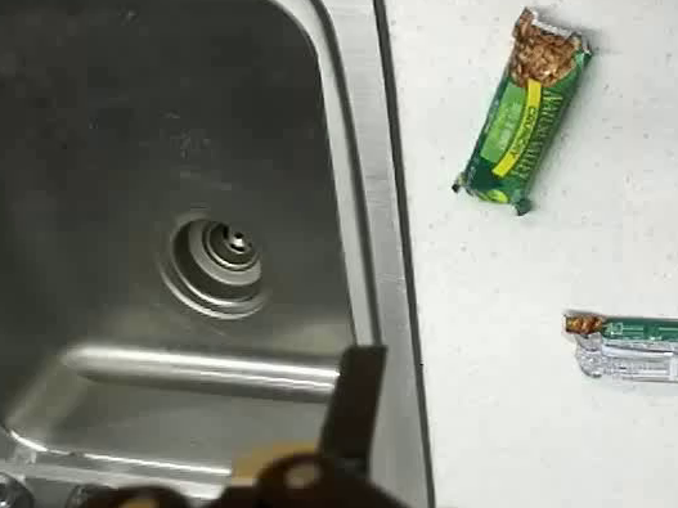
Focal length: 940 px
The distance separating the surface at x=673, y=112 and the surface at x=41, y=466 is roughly 64.8 centimeters.
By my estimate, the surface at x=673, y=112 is 54.4 centimeters from the camera.
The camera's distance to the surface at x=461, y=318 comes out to 66.8 centimeters.
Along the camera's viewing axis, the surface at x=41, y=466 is 89.7 centimeters out.
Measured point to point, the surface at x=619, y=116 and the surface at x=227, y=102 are 34.7 centimeters apart.
